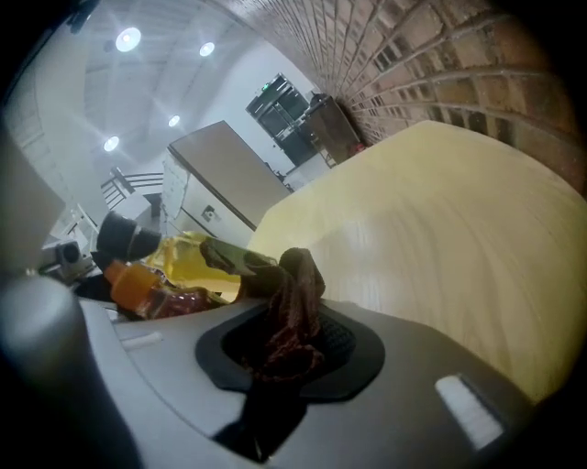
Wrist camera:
What's the distance to the dark red-brown cloth @ x=293, y=296 from the camera position? In feet, please. Tell me briefly.
Estimated at 0.3 ft.
What's the 3D distance the dark red-brown cloth @ x=293, y=296 to the bottles @ x=175, y=266? In feet, please. Tell me briefly.
Best guess: 0.4 ft.
Tell me the distance from the camera to the bottles @ x=175, y=266. In feet, please. Answer in a sentence.
The depth is 0.3 ft.
How much distance separates the camera from pixel x=244, y=147? In feet, please. Answer in a sentence.
The depth is 5.7 ft.
How distant is pixel x=244, y=147 from pixel x=262, y=108? In feet, please. Answer in a sentence.
It's about 12.7 ft.
farther from camera: pixel x=262, y=108 or pixel x=341, y=206? Tell me briefly.
Looks like pixel x=262, y=108.
Pixel x=229, y=116 farther than pixel x=180, y=163 by? In feet, please. Tell me briefly.
Just about 9.7 ft.
